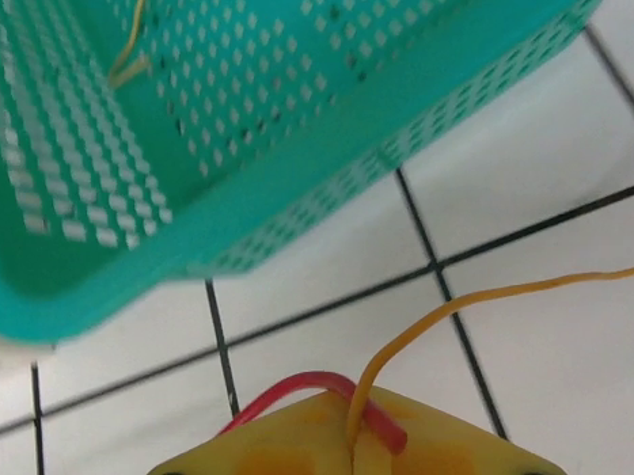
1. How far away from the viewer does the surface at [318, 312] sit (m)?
0.230
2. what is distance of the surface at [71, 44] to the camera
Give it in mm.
288
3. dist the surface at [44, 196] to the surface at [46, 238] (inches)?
0.8
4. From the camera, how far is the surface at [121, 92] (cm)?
29.4
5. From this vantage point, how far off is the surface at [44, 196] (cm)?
18.8
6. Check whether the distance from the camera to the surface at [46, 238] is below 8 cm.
No
